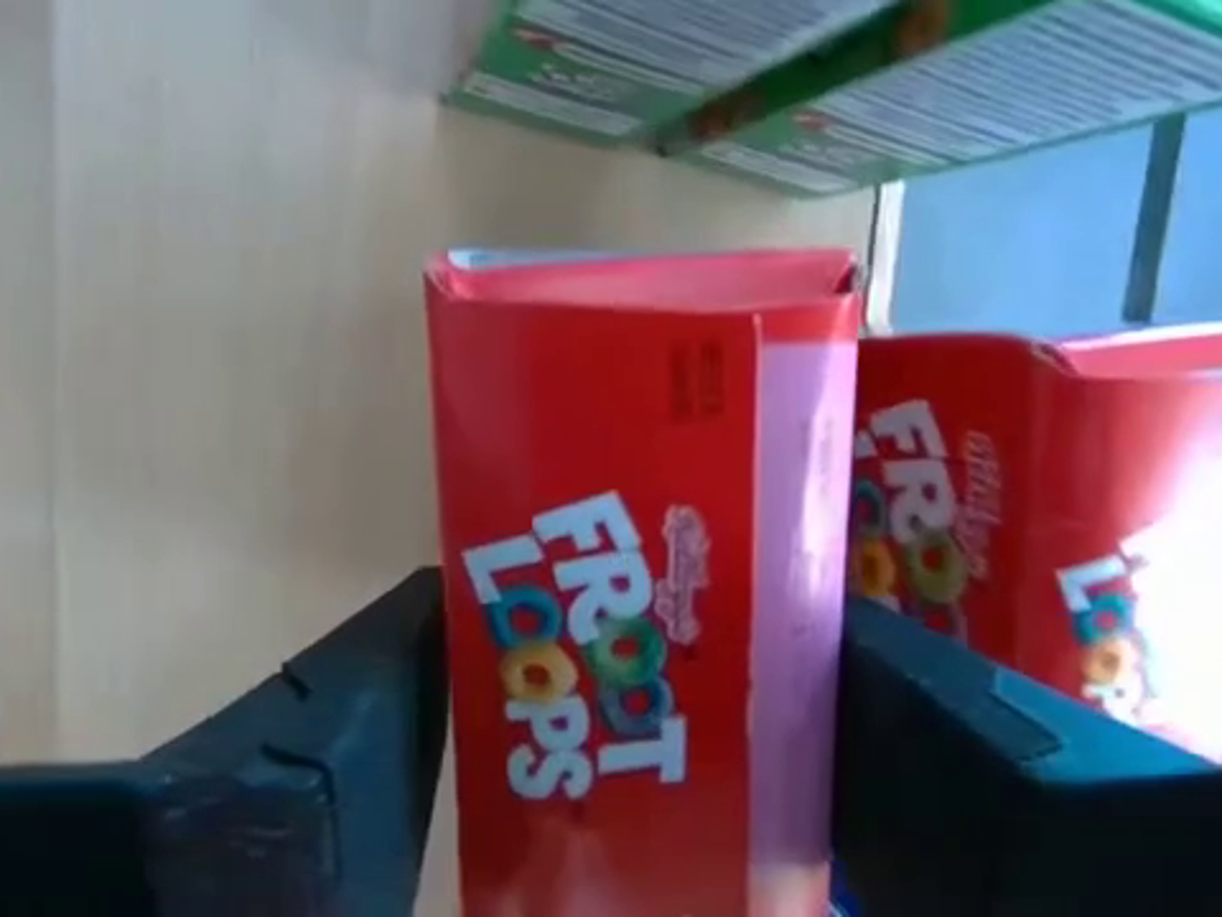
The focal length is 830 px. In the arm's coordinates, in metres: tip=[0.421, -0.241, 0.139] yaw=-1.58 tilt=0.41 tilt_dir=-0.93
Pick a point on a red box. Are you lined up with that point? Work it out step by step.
Red box: pixel (607, 561)
Spot straight below the gripper: (624, 599)
Error right in the image ≈ -0.016 m
Error up in the image ≈ 0.014 m
Image right, in the arm's axes = (cos(yaw), sin(yaw)) = (cos(-1.58), sin(-1.58)) = (-0.009, -1.000)
Image up, in the arm's axes = (-sin(yaw), cos(yaw)) = (1.000, -0.009)
Move = error right × image right + error up × image up = -0.016 × (-0.009, -1.000) + 0.014 × (1.000, -0.009) = (0.014, 0.016) m
New position = tip + move = (0.421, -0.241) + (0.014, 0.016) = (0.435, -0.225) m
Length of the move = √(0.014² + 0.016²) = 0.021 m
Lined up (within 0.02 m)? 0.021 ≥ 0.02, so no
